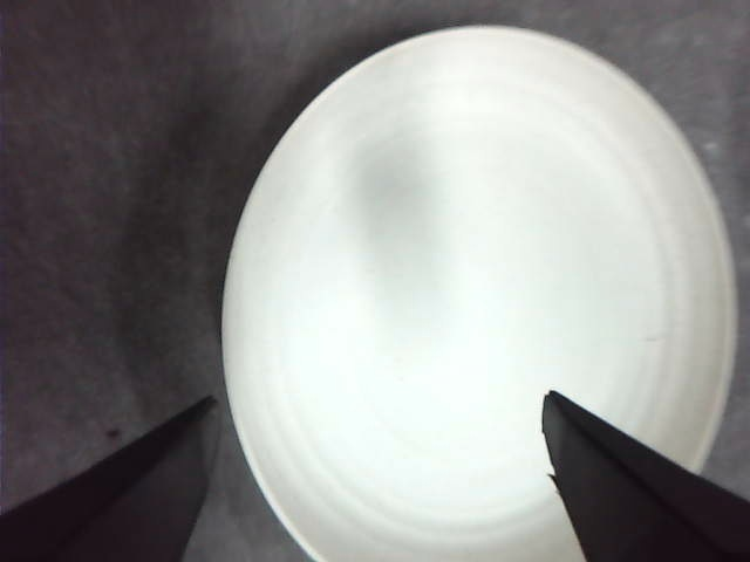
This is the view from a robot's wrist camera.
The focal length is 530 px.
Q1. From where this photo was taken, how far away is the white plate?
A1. about 205 millimetres

